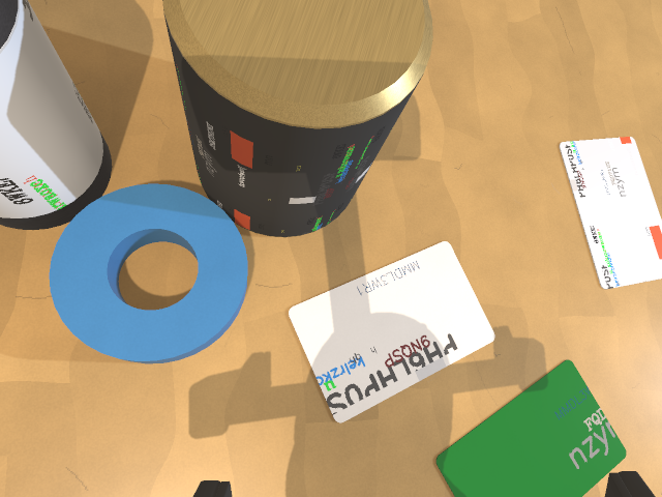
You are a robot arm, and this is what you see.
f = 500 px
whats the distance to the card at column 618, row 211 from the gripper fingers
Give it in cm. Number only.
21.5
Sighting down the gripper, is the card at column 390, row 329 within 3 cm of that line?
yes
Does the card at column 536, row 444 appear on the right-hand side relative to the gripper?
yes
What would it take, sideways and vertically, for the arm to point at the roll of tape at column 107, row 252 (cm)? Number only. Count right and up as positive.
-11.2, 3.5
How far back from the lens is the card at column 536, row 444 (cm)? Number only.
23.4
